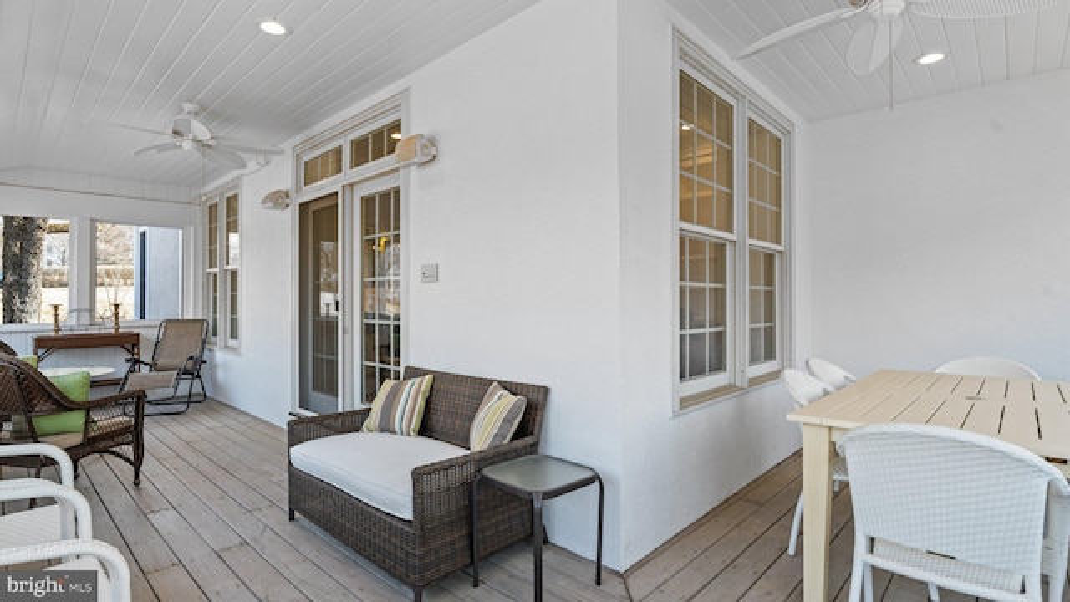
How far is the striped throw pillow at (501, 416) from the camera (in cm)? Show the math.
Endpoints: (504, 387), (473, 451)
Physical size ≈ 35.0 cm
Size in the image = √((504 - 473)² + (451 - 387)²) = 71 px
Focal length ≈ 530 px
Depth = focal length × physical size / size in the image = 530 × 35.0 / 71 = 261.3 cm
